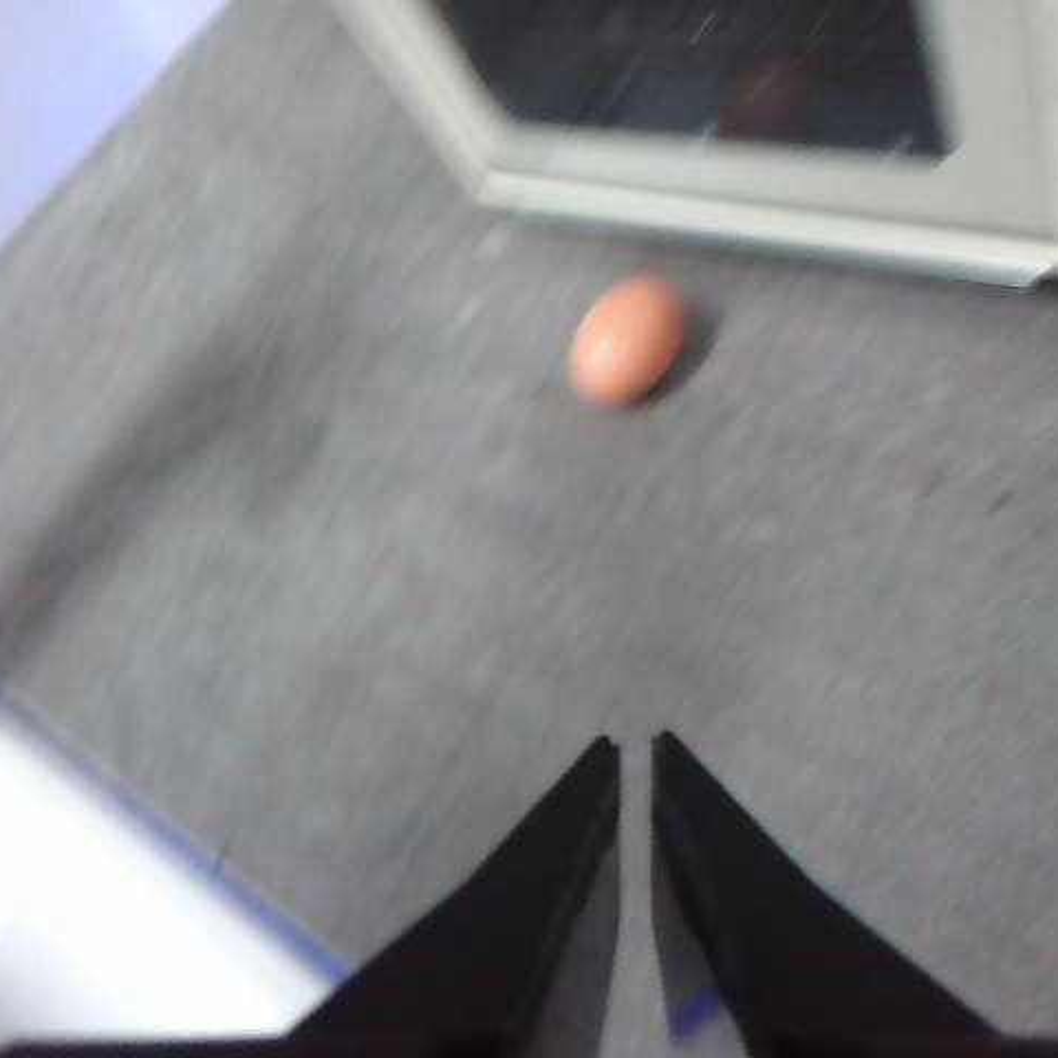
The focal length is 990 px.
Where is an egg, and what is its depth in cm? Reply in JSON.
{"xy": [629, 336], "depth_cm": 41.8}
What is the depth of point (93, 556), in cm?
52.7
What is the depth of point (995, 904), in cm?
28.9
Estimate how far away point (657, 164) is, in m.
0.436
